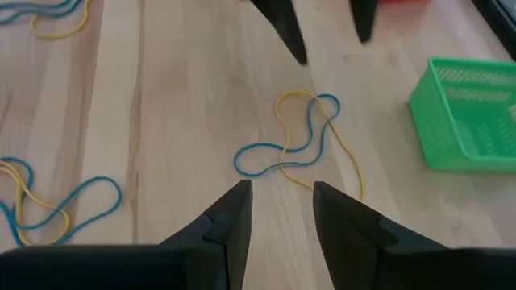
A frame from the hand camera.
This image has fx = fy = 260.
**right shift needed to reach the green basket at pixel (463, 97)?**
yes

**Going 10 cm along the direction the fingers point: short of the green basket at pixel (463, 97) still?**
yes

